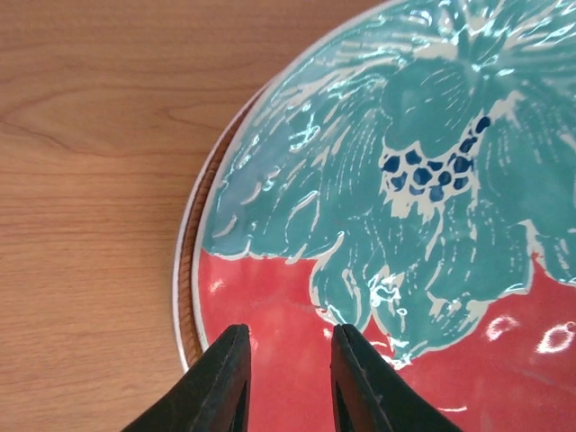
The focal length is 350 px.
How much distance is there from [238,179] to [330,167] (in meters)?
0.04

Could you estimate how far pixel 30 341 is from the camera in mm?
160

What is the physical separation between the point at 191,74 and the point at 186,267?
0.312 ft

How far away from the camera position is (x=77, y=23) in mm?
154

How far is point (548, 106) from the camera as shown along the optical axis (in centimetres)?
13.7

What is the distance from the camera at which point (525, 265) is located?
147 millimetres

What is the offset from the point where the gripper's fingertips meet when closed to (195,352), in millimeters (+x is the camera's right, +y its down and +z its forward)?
(-33, 13, 29)

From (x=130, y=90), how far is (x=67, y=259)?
3.27 inches

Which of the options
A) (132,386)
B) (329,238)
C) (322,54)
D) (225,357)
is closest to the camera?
(225,357)

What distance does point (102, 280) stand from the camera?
0.537ft

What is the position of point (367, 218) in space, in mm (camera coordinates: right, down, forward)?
(33, 0, 140)

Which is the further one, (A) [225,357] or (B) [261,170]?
(B) [261,170]

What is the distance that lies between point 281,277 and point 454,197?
7.7cm

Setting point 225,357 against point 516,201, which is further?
point 516,201

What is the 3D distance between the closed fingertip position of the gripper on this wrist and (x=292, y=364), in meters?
0.05

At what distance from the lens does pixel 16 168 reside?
15.5 centimetres

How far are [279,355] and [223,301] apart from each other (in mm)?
33

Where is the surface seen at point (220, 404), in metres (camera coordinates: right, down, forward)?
(-0.012, 0.033, 0.062)

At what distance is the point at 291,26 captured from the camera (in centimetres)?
17.0

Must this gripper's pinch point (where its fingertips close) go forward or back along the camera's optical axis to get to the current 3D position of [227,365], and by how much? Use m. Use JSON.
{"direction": "back", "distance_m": 0.026}

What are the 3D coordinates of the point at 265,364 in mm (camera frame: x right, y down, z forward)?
(-8, 56, 134)

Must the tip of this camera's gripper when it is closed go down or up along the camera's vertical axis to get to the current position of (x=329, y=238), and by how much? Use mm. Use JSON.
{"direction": "up", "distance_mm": 27}

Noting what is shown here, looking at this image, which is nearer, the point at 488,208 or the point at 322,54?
the point at 322,54

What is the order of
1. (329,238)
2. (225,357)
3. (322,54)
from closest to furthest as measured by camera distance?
1. (225,357)
2. (322,54)
3. (329,238)

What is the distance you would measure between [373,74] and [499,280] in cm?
10.0

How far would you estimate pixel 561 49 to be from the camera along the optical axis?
0.13 m

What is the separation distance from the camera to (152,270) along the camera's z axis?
167 mm
